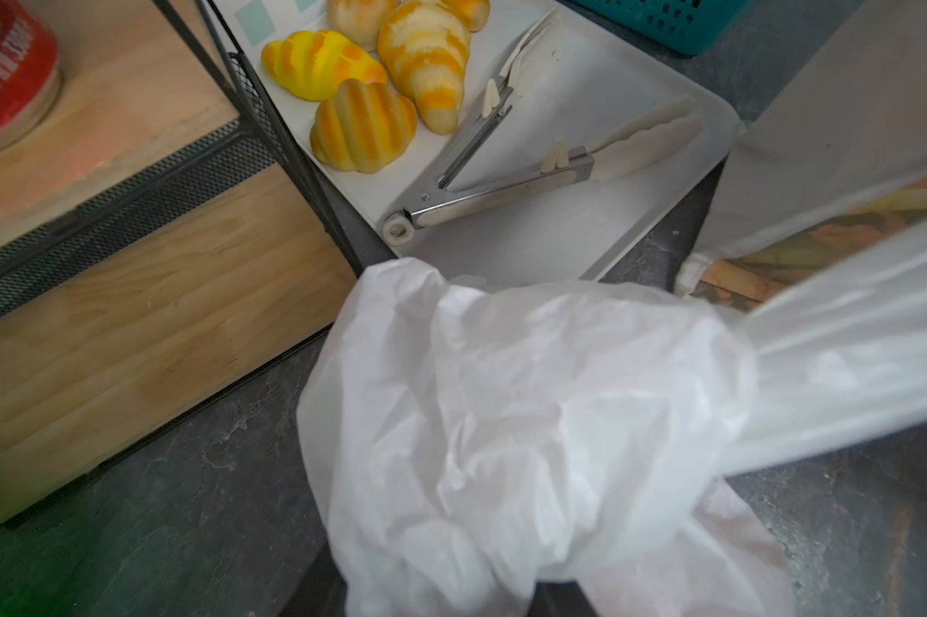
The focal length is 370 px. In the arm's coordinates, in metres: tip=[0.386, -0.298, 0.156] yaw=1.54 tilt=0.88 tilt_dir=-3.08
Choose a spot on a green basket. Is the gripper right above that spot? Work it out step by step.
Green basket: at (681, 18)
Going straight down, the gripper lands at: (435, 516)
Gap right in the image: about 0.192 m
Gap up in the image: about 0.325 m
Image right, in the arm's axes = (cos(yaw), sin(yaw)) = (cos(1.54), sin(1.54)) = (0.031, 1.000)
Image up, in the arm's axes = (-sin(yaw), cos(yaw)) = (-1.000, 0.031)
Move = gap right * image right + gap up * image up = 0.192 * (0.031, 1.000) + 0.325 * (-1.000, 0.031) = (-0.319, 0.202) m
Target = tip + move = (0.386, -0.298) + (-0.319, 0.202) = (0.067, -0.096) m
Distance to move = sqrt((-0.319)^2 + 0.202^2) = 0.378 m
Lined up (within 0.02 m)? 0.378 >= 0.02, so no
